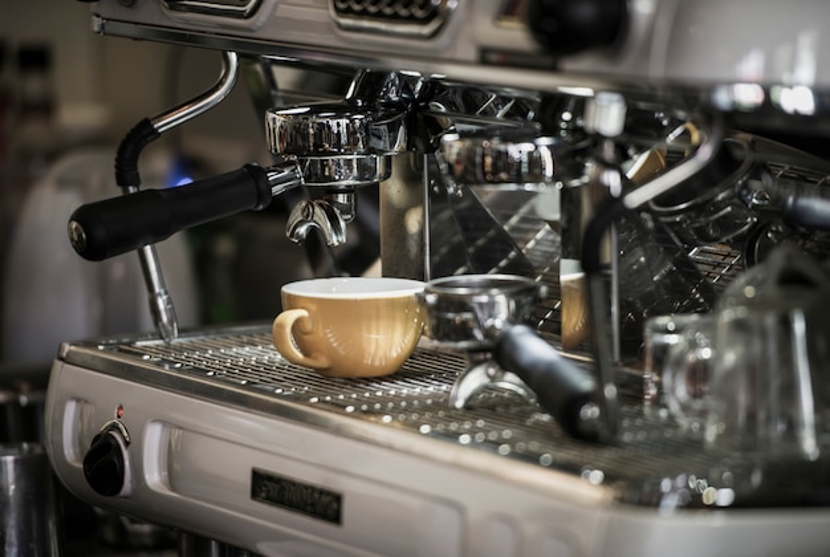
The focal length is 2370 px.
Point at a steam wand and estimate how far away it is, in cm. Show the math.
Pixel: (595, 264)
Endpoints: (601, 436), (717, 116)
Apparent size = √((717 − 601)² + (436 − 116)²) = 340 px
Real size ≈ 20.0 cm
Distance from the camera = focal length × real size ÷ apparent size = 2370 × 20.0 ÷ 340 = 139.4 cm
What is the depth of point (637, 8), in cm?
134.4
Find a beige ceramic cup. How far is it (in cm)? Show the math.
Pixel: (350, 324)
Endpoints: (273, 329), (423, 320)
Apparent size = √((423 − 273)² + (329 − 320)²) = 150 px
Real size ≈ 10.3 cm
Distance from the camera = focal length × real size ÷ apparent size = 2370 × 10.3 ÷ 150 = 162.7 cm
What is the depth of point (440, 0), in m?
1.454
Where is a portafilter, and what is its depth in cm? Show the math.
Pixel: (507, 346)
Endpoints: (432, 280), (595, 427)
Apparent size = √((595 − 432)² + (427 − 280)²) = 219 px
Real size ≈ 14.0 cm
Distance from the camera = focal length × real size ÷ apparent size = 2370 × 14.0 ÷ 219 = 151.5 cm
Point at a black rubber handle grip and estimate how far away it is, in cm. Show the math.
Pixel: (165, 212)
Endpoints: (69, 239), (268, 183)
Apparent size = √((268 − 69)² + (239 − 183)²) = 207 px
Real size ≈ 14.1 cm
Distance from the camera = focal length × real size ÷ apparent size = 2370 × 14.1 ÷ 207 = 161.4 cm
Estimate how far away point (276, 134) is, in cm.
162.8
